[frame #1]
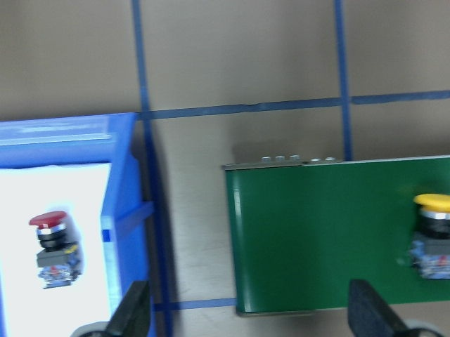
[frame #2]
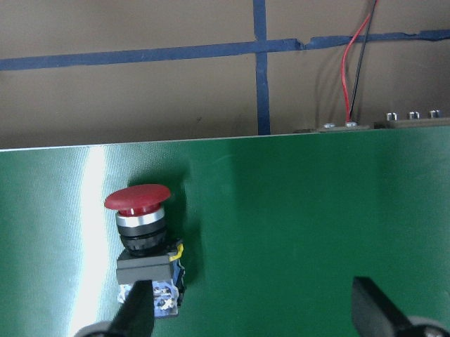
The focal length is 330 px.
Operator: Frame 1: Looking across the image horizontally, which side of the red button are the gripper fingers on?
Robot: right
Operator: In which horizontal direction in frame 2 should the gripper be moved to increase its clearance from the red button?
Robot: right
